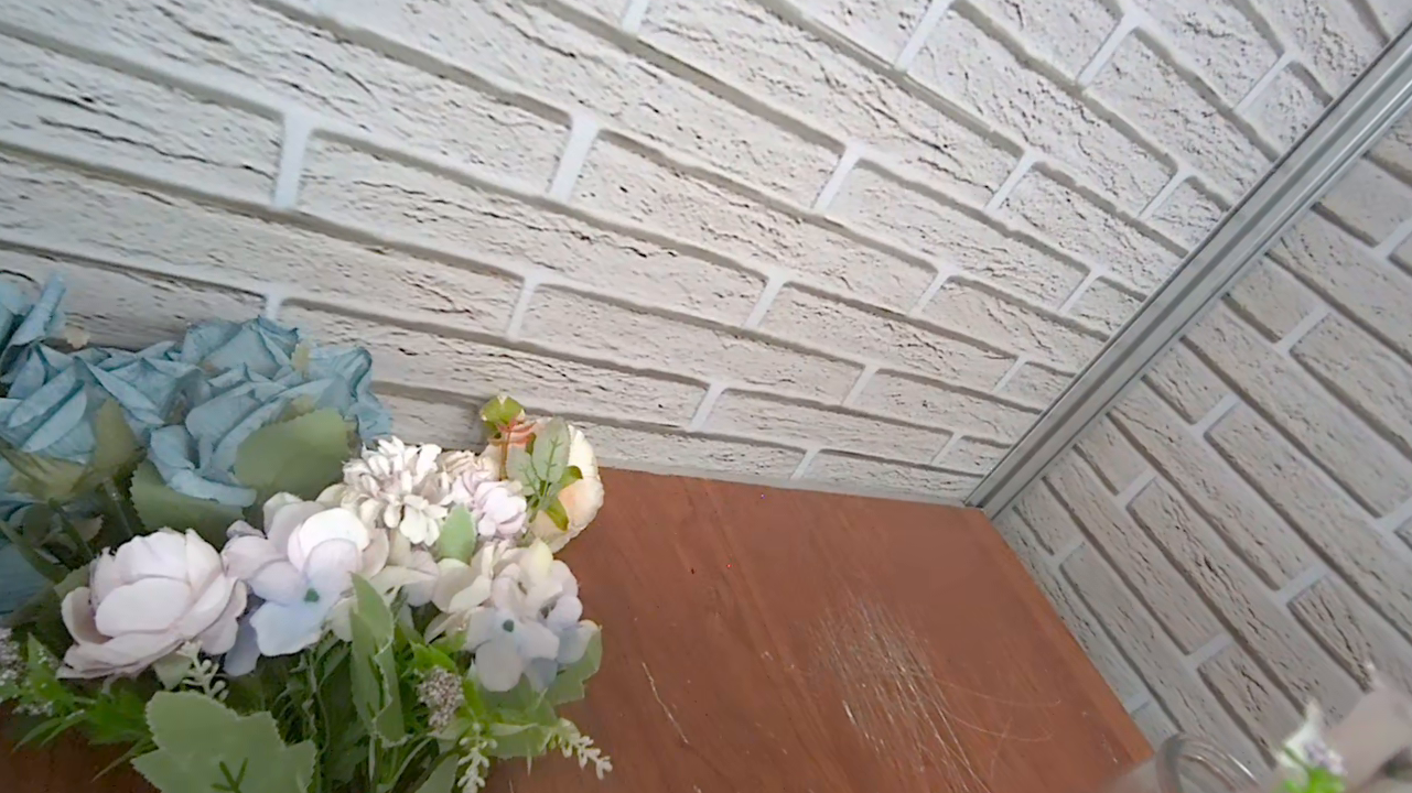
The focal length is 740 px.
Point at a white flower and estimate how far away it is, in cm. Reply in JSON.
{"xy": [157, 601], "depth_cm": 22.3}
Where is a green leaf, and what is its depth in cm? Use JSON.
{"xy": [229, 775], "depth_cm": 23.5}
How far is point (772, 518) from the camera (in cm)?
61.2
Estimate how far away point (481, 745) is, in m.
0.255
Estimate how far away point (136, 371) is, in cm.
26.5
